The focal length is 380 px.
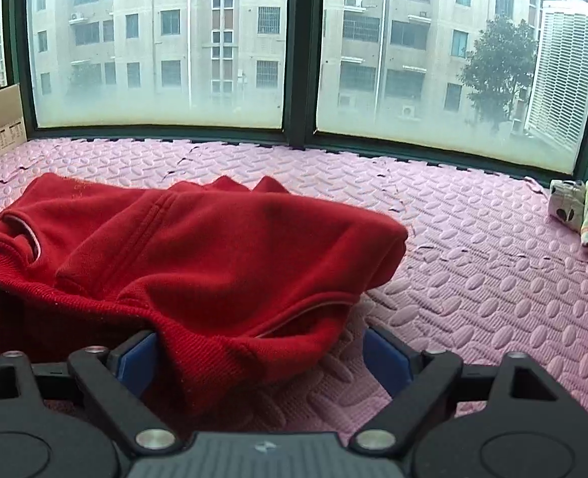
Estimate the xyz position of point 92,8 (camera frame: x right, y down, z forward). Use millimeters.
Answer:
(-380, -451, 548)

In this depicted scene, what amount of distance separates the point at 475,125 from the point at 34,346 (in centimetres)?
71.1

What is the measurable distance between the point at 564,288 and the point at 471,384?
1.074 feet

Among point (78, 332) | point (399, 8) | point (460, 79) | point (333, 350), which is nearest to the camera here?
point (78, 332)

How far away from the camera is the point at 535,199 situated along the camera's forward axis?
1.681ft

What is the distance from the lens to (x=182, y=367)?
0.418 ft

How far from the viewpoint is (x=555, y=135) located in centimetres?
60.1

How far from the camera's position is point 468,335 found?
0.837 feet

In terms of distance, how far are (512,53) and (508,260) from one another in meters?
0.44

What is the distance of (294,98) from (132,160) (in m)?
0.28

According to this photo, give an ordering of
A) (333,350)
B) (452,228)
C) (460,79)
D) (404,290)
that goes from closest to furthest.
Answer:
(333,350), (404,290), (452,228), (460,79)

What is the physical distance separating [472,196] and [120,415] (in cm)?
53.3

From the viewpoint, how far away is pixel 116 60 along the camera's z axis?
0.61 meters

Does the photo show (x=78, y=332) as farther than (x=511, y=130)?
No

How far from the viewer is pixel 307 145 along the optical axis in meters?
0.63

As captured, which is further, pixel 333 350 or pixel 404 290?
pixel 404 290

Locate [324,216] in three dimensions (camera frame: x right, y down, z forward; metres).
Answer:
(0.018, -0.013, 0.217)

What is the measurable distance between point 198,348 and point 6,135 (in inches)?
29.19

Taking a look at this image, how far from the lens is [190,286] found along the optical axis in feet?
0.54

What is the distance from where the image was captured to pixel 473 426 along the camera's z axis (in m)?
0.06

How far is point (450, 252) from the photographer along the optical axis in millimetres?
358

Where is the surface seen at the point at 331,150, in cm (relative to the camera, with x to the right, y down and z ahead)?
(6.5, -15.0, 62.7)

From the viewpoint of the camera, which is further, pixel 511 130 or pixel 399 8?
pixel 511 130
